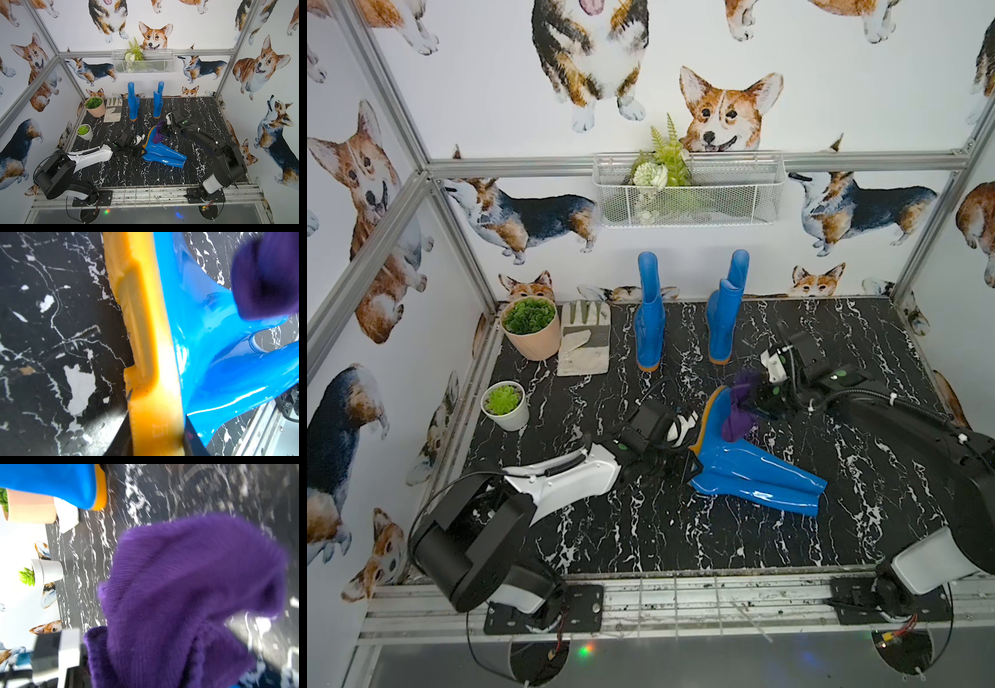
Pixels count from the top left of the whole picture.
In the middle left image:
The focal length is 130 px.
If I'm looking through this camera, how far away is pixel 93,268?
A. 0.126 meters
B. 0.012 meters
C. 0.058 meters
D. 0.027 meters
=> A
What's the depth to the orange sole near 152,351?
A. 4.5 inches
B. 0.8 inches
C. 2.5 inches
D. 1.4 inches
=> C
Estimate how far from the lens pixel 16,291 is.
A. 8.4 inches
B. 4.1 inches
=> B
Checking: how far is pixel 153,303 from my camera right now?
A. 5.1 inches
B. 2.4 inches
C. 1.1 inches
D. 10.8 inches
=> B
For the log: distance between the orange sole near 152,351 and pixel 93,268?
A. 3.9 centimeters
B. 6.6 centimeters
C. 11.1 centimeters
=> C
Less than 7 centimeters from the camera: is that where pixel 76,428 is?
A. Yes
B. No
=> B
